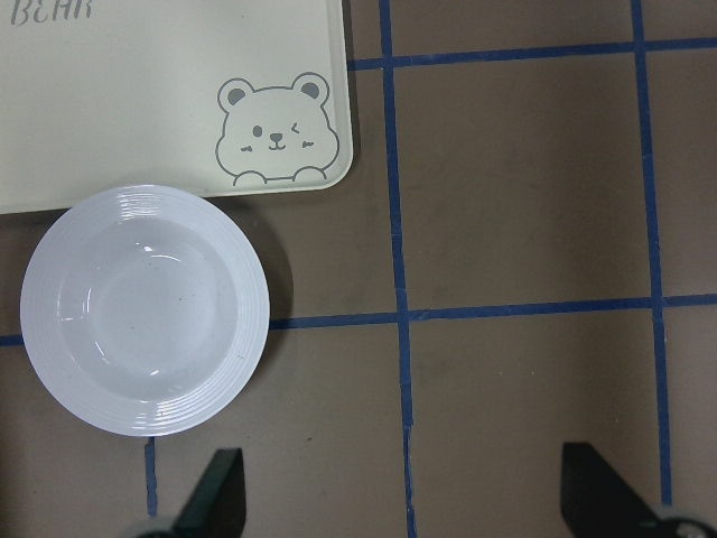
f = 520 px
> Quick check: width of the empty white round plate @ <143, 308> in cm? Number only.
22.1
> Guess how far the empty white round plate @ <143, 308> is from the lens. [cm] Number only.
48.5
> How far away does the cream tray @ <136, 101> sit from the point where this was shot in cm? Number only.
49.0
